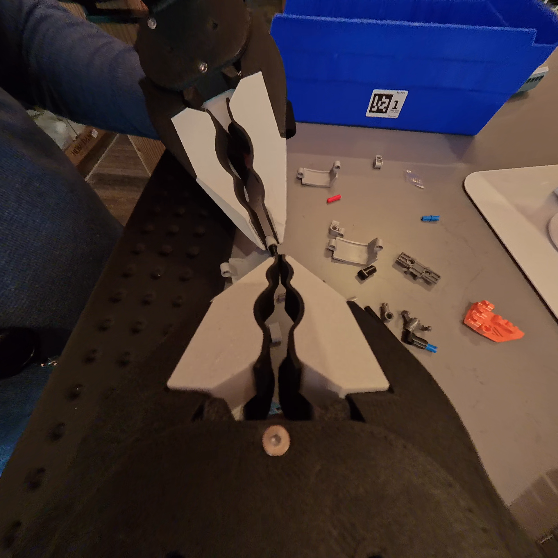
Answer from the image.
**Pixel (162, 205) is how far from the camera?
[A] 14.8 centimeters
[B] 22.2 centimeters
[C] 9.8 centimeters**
B

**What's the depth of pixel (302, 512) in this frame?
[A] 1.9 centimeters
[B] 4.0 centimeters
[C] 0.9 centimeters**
B

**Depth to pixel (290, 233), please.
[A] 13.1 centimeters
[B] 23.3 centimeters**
B

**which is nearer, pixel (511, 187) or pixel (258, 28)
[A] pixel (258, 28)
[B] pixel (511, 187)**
A

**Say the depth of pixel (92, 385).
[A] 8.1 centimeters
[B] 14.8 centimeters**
B

